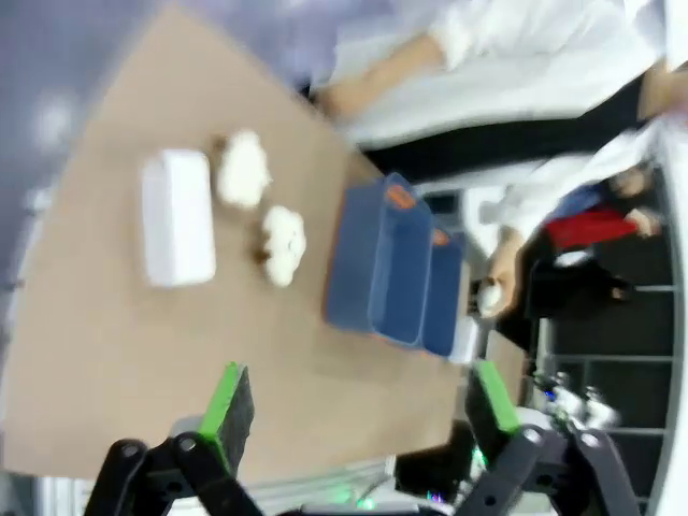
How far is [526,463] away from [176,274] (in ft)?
1.110

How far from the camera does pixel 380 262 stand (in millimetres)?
774

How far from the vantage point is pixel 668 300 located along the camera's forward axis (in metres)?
3.076

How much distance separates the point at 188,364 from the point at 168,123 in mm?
285

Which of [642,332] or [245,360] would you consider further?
[642,332]

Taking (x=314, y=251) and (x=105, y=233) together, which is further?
(x=314, y=251)

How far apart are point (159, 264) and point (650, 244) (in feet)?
15.301

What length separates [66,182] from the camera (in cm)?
30.7

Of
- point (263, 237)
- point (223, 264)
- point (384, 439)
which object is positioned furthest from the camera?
point (384, 439)

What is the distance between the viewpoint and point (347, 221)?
658 millimetres

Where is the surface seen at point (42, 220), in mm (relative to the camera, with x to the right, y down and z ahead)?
(-282, -40, 287)

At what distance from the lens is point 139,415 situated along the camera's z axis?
0.363m

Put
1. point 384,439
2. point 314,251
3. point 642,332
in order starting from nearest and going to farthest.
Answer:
point 314,251 < point 384,439 < point 642,332

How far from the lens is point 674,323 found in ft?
9.730

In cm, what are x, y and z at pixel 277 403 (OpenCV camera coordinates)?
(-9.5, 20.3, 53.8)

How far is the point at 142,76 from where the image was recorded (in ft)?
1.219

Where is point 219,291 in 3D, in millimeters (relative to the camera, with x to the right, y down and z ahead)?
(-153, 35, 466)

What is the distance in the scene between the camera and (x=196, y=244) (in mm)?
363

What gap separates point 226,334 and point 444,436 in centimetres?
88.2

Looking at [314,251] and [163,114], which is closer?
[163,114]

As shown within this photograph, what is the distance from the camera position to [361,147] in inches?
31.83

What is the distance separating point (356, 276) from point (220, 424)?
50.8 cm

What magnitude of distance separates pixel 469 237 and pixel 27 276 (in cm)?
134.0
